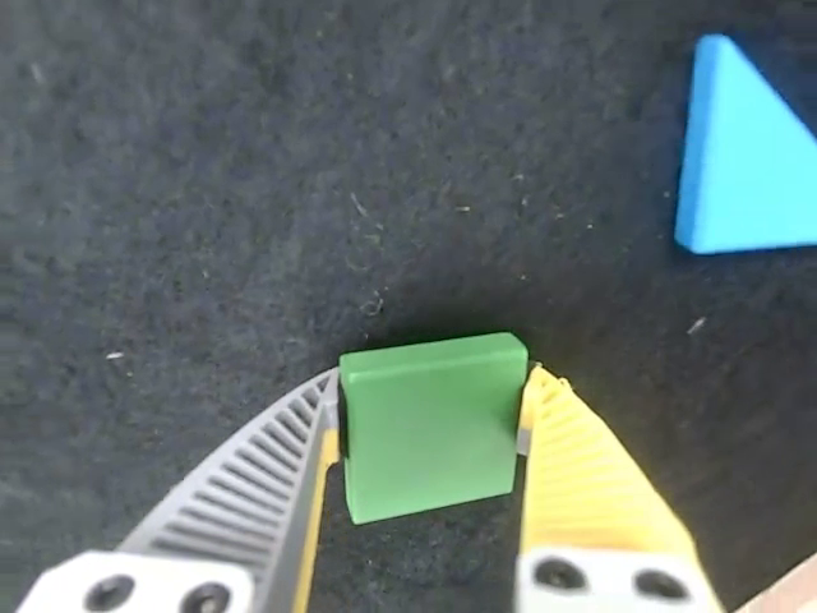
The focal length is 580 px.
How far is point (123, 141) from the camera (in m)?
0.10
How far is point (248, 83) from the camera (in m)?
0.10
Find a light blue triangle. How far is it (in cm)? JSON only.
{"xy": [747, 153], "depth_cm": 9.4}
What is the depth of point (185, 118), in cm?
9.7
